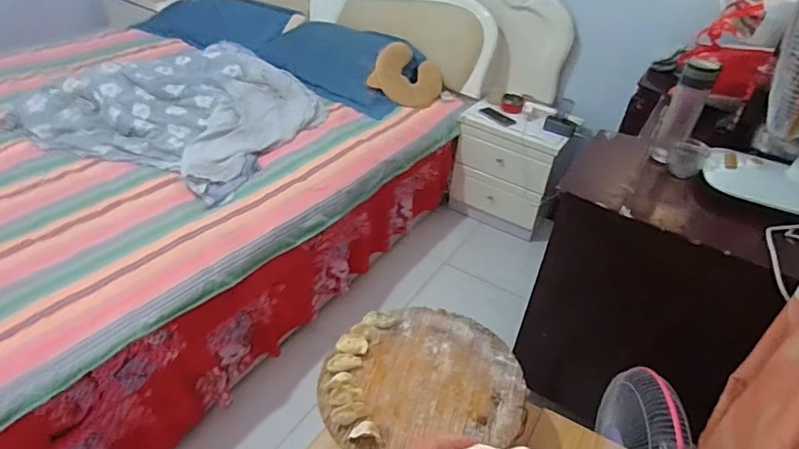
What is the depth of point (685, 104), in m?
1.227
